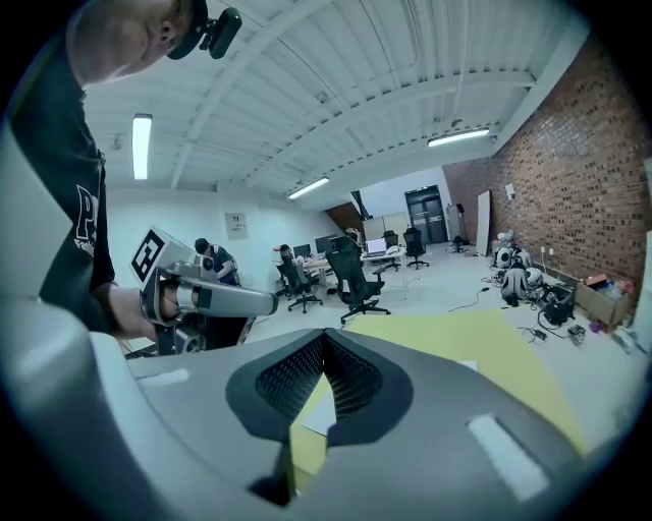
the spot at pixel [315, 301] camera distance (cm): 303
camera depth of the spot at pixel [412, 213] (cm): 514
measured depth of the spot at pixel [220, 223] (cm): 279
the spot at pixel [310, 220] z distance from camera (cm): 514
farther target (the spot at pixel [208, 317], the spot at pixel [380, 130]): spot at pixel [380, 130]
